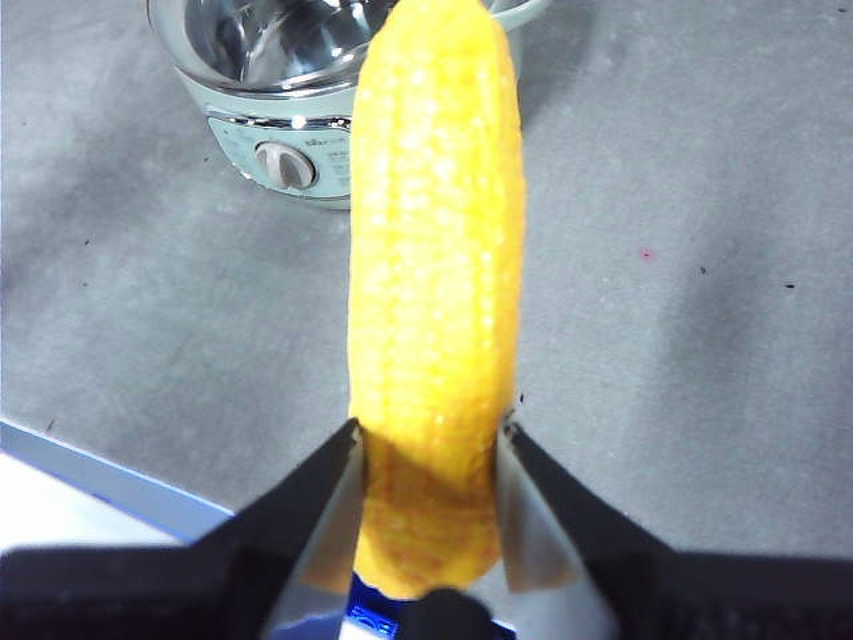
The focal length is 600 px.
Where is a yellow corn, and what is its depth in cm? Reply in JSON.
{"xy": [433, 267], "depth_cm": 11.6}
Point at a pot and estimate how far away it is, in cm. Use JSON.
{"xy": [308, 148], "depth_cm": 37.4}
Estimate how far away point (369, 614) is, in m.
0.371
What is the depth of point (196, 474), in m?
0.409
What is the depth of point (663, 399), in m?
0.373
